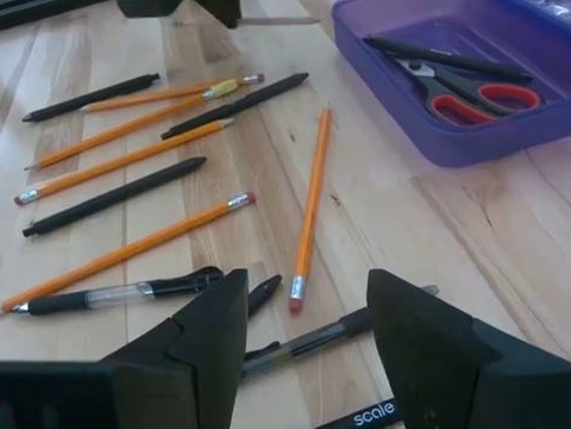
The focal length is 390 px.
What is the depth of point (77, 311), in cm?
23.5
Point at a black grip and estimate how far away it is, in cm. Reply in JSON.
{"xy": [45, 305], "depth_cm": 23.2}
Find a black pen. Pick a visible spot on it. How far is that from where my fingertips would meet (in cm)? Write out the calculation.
Where the fingertips would meet: at (310, 283), depth ≈ 10.9 cm
Black pen: at (280, 87), depth ≈ 34.7 cm
Forward = object depth - fingertip depth = 34.7 - 10.9 = 23.8 cm
Right of the fingertips ≈ -0.4 cm
Down from the fingertips ≈ -13.5 cm
Straight-line distance = sqrt(forward^2 + right^2 + down^2) = sqrt(23.8^2 + (-0.4)^2 + (-13.5)^2) = 27.4 cm
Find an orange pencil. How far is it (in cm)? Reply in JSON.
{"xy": [325, 124], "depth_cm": 30.6}
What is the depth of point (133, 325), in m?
0.222
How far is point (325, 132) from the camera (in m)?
0.300
